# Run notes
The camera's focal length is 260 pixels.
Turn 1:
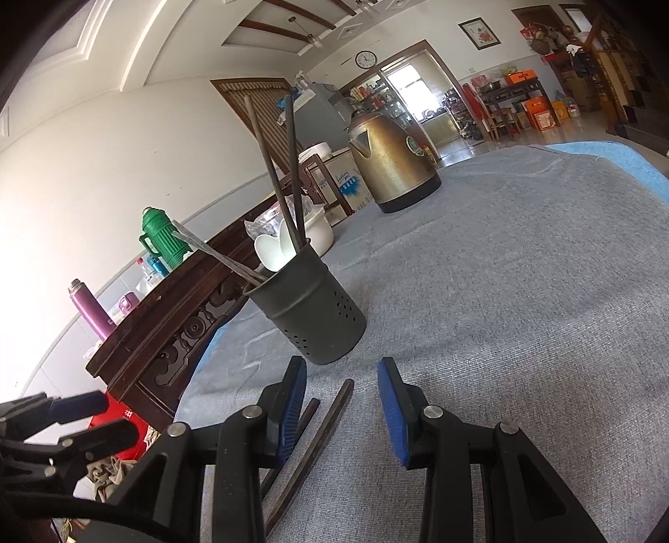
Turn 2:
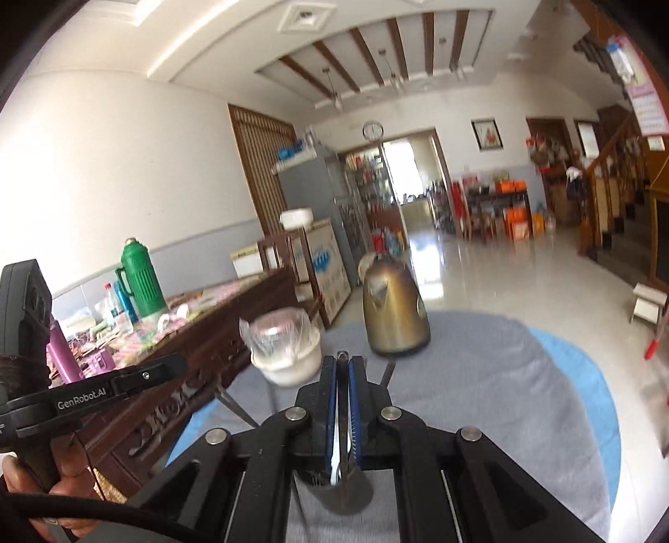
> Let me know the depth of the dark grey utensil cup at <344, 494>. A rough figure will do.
About 208mm.
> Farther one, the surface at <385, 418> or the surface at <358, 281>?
The surface at <358, 281>.
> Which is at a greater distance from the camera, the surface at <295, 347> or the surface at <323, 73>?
The surface at <323, 73>.
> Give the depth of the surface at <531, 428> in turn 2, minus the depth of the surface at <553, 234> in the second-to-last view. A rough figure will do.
73mm.
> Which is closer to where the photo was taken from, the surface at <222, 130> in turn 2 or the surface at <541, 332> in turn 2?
The surface at <541, 332> in turn 2.
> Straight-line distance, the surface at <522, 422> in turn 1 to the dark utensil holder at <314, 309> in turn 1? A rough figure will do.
About 176mm.
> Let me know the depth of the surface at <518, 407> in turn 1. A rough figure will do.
About 95mm.
